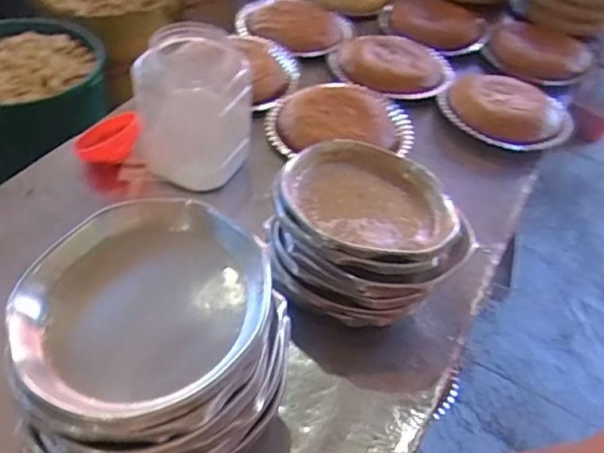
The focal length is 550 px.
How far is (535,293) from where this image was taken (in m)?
1.771

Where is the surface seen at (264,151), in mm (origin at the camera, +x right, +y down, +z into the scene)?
(-55, -111, 822)

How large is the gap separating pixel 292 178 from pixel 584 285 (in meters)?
1.577

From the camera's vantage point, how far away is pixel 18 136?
1.434 metres

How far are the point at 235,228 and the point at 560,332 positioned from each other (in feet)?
4.916

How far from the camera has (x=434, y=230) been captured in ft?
2.050

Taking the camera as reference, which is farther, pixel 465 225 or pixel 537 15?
pixel 537 15

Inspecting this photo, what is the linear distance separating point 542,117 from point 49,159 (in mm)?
749

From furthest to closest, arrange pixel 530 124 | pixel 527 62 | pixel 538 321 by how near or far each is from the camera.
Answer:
1. pixel 538 321
2. pixel 527 62
3. pixel 530 124

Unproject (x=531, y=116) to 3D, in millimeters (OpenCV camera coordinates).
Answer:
(368, -177, 886)

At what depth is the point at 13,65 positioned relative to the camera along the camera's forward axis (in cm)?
152.1

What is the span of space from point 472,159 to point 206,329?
0.563 meters

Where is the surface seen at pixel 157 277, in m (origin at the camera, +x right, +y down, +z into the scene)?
(-0.122, 0.043, 0.465)

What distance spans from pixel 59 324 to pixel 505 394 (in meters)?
1.384

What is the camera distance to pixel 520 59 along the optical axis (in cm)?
105.3

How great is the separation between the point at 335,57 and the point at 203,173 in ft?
1.324

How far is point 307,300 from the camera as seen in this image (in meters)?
0.589

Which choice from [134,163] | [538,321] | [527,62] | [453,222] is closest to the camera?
[453,222]

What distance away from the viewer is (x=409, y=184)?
0.685 meters

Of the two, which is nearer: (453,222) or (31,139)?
(453,222)

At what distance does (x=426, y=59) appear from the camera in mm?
1011

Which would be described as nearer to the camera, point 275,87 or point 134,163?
point 134,163

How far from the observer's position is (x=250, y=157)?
2.635 feet
